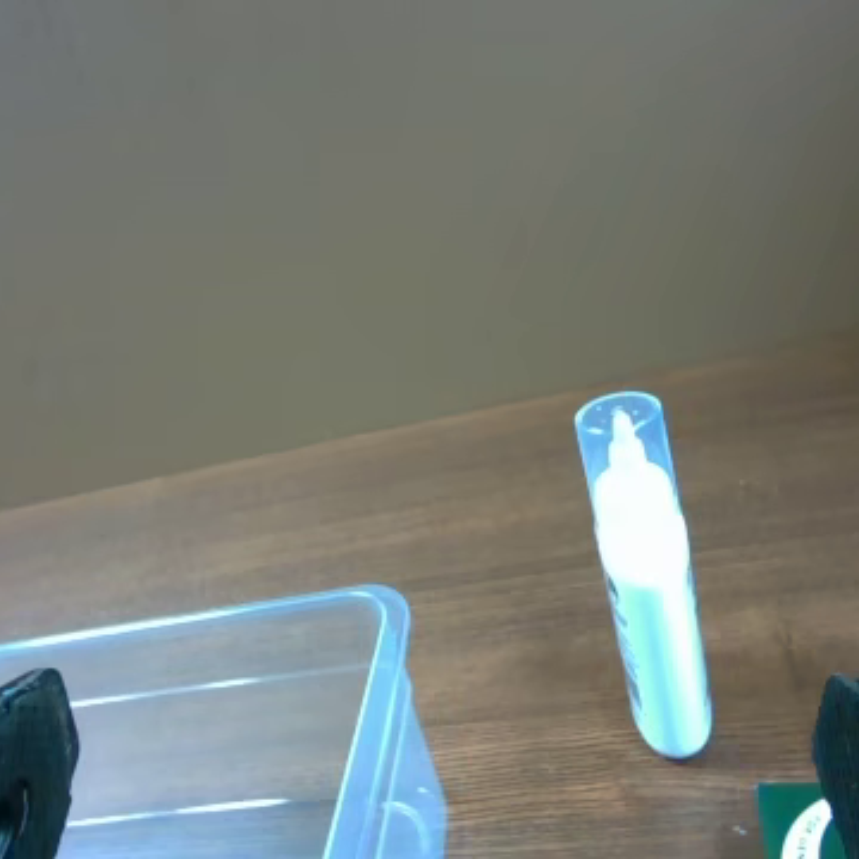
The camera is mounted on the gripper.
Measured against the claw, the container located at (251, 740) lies left.
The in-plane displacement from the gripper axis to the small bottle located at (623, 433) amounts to 5.2 cm to the right and 3.8 cm down.
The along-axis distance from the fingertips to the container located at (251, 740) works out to 16.5 cm.
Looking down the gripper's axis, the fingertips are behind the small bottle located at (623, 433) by 16.4 cm.
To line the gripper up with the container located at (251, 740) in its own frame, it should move 9.0 cm to the left and 18.1 cm down.
